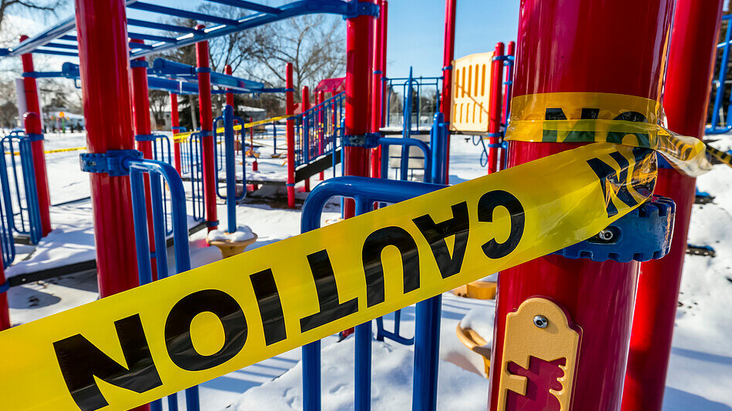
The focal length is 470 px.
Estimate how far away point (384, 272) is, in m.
0.452
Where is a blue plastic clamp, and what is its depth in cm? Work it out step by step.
Position in the image: (631, 235)
Opposite edges: (554, 254), (673, 219)
Span in the image = sqrt((673 - 554)^2 + (254 - 219)^2) = 124 px
Physical span ≈ 12.3 cm
Depth = focal length * physical span / span in the image = 470 * 12.3 / 124 = 46.6 cm
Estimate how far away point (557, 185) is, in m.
0.462
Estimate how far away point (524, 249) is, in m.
0.467
